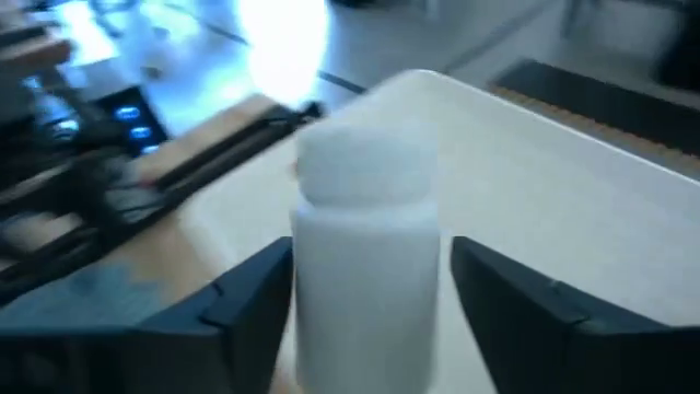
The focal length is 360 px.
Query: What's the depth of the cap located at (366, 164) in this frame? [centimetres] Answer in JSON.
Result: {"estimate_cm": 9}
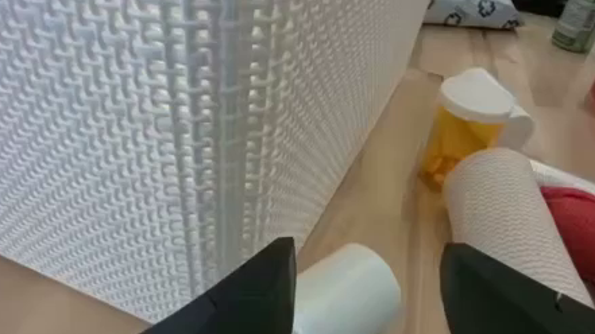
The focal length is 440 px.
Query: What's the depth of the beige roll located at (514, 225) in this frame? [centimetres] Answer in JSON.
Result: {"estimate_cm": 23}
